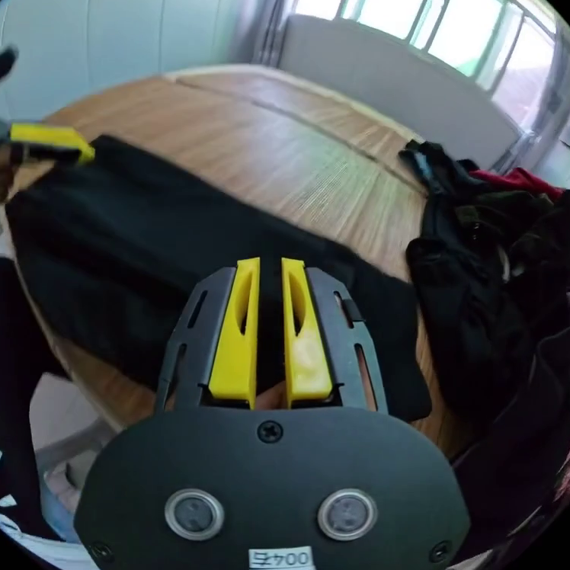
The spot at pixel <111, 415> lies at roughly 5.4 inches from the camera.
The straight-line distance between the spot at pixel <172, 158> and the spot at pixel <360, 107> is 48.1 inches.
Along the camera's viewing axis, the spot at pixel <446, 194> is 19.2 inches out.
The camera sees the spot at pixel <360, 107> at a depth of 37.1 inches.
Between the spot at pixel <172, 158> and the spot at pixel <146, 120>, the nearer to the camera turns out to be the spot at pixel <172, 158>.
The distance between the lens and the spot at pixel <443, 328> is 10.8 inches.
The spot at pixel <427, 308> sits 11.8 inches from the camera.
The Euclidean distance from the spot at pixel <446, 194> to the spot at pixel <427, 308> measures 17.0 inches.
